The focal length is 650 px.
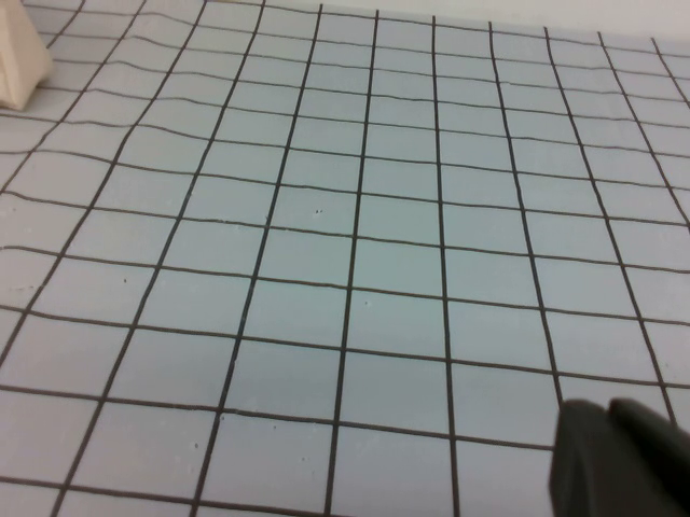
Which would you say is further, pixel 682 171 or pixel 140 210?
pixel 682 171

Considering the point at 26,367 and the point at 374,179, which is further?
the point at 374,179

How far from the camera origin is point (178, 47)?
61.8cm

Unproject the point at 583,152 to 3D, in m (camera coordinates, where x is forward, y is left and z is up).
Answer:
(0.560, -0.205, 0.102)

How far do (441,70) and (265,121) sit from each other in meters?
0.199

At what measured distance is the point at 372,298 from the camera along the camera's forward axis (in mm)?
411

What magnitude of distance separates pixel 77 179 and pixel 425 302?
260mm

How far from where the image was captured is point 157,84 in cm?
56.8

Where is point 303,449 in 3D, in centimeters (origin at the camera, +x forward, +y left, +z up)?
(33.2, 2.0, -9.0)

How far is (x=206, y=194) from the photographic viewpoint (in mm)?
469

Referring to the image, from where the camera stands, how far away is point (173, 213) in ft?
1.477

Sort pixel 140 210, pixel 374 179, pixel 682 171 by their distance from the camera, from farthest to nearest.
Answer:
pixel 682 171, pixel 374 179, pixel 140 210

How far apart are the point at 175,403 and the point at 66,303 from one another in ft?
0.324

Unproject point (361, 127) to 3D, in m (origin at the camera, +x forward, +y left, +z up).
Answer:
(0.554, -0.016, 0.123)

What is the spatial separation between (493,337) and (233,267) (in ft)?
0.553

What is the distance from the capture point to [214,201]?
46.4 centimetres

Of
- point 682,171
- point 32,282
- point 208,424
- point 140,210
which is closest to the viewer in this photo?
point 208,424

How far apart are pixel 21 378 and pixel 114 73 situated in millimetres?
324

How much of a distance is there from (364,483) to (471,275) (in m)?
0.170

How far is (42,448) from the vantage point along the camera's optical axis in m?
0.319

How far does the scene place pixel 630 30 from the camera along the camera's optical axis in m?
0.731

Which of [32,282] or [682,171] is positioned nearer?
[32,282]

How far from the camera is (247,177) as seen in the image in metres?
0.488
